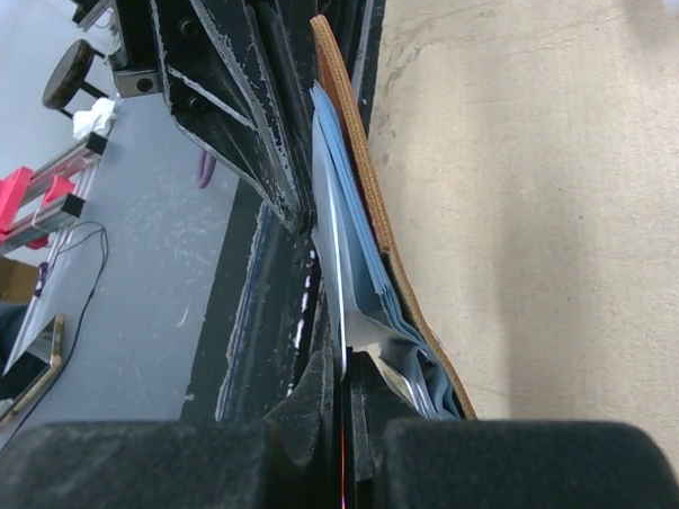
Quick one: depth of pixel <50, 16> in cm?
~256.5 cm.
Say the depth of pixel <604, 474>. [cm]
~3.1 cm.
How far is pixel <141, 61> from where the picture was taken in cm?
~19.1 cm.
